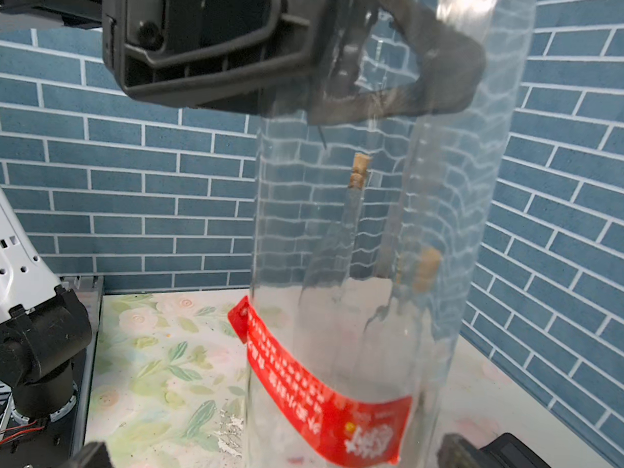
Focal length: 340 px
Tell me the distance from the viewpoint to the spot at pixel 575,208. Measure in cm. From the viewpoint of this photo, the spot at pixel 575,208 is 64.7 cm away.
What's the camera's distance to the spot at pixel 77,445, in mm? Along the camera's viewing axis, the spot at pixel 77,445 is 354 mm out.
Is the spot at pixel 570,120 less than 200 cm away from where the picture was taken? yes
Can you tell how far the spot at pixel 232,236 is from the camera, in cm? Relative to the camera, the spot at pixel 232,236 sits at a depth of 75.2 cm.
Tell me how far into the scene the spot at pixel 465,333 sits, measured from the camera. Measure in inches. The spot at pixel 465,333 sits 32.4 in from the camera.
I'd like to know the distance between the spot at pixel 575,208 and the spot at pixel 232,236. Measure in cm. The spot at pixel 575,208 and the spot at pixel 232,236 are 62.2 cm apart.
